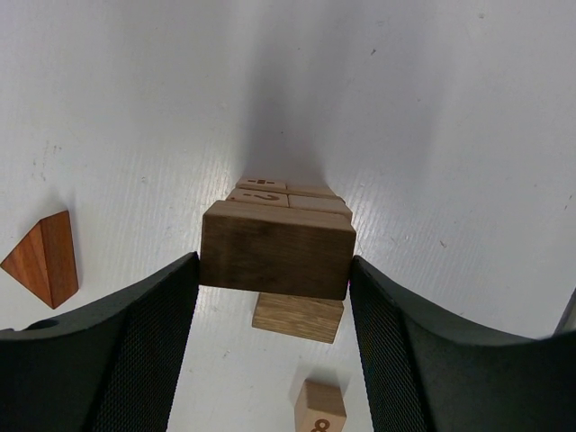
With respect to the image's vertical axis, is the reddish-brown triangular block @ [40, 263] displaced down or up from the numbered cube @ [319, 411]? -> up
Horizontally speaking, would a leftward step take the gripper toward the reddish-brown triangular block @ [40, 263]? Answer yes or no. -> yes
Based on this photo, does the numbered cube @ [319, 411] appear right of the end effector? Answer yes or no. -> yes
